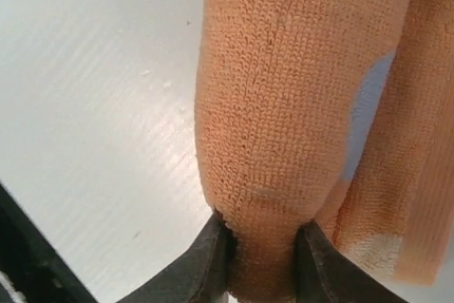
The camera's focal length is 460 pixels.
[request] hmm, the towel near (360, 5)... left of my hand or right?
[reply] right
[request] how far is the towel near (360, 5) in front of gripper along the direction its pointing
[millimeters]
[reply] 21
